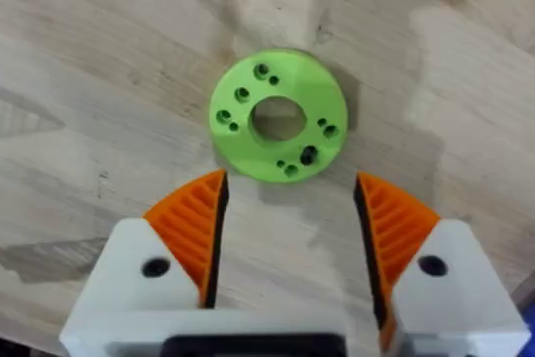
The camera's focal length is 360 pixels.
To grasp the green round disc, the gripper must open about 3.4 inches.
